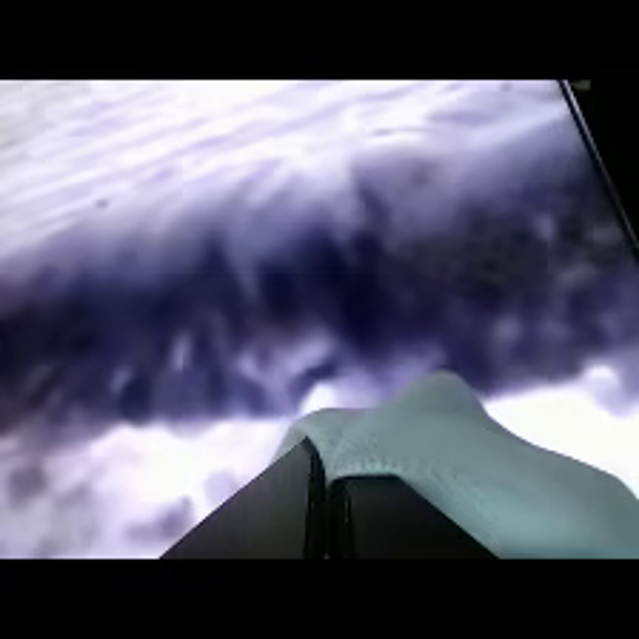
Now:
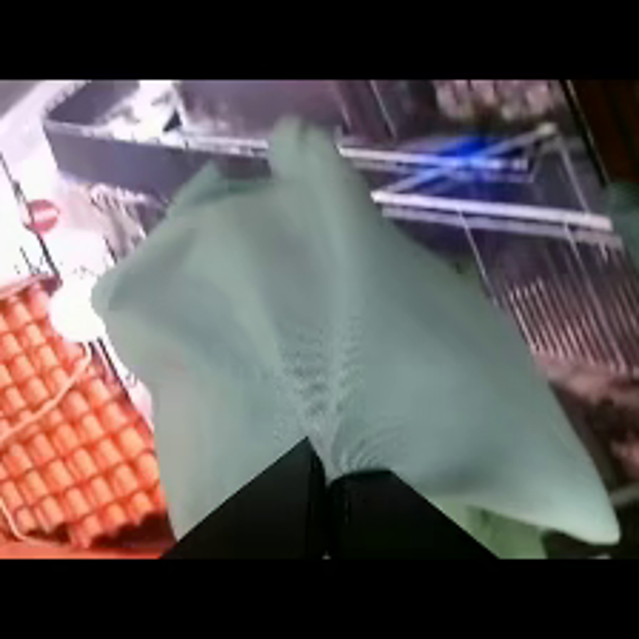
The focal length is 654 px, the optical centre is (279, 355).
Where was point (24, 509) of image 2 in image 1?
out of view
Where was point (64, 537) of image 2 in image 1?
out of view
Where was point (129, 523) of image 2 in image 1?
out of view
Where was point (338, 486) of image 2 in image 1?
on the gripper
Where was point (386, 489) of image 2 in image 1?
on the gripper
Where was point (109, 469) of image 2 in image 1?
out of view
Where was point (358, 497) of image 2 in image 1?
on the gripper
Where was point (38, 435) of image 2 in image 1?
out of view
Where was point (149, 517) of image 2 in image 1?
out of view
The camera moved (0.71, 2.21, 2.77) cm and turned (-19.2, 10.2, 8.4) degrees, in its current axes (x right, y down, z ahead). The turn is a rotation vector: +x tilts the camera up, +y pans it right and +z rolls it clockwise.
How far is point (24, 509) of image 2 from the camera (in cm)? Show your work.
Match in image 1: out of view, so can't triangulate
Depth by eye ~ 50.4 cm
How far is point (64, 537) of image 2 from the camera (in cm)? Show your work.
Match in image 1: out of view, so can't triangulate
Depth by eye ~ 50.3 cm
